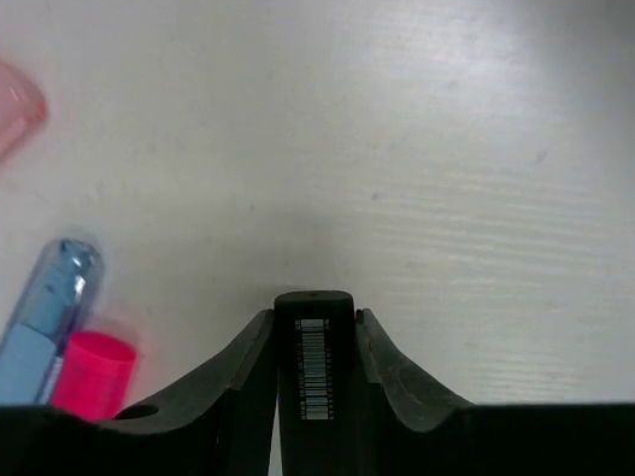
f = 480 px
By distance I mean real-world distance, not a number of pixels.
distance from the spot at [353, 282] to the spot at [218, 57] is roughly 4 in
distance from the spot at [488, 81] to the spot at [118, 211] is roughly 6 in
distance from the spot at [550, 164] to the spot at [70, 365] is roughly 8 in
From where the picture was taken, the spot at [353, 282] is about 7 in away.
From where the picture was taken, the spot at [39, 280] is about 7 in away.
The spot at [550, 164] sits 7 in from the camera.
